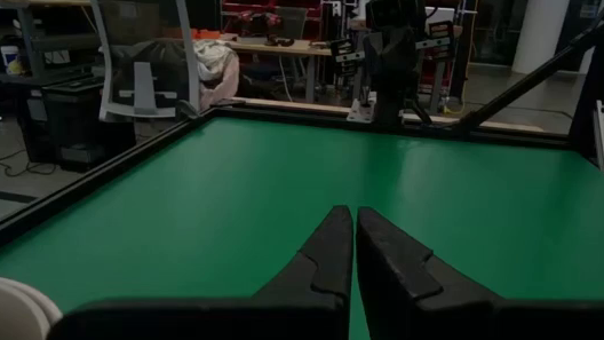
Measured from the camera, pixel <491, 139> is 0.72m away.
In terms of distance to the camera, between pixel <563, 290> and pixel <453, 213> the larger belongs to pixel <453, 213>.
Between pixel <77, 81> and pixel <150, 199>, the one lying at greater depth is pixel <77, 81>.
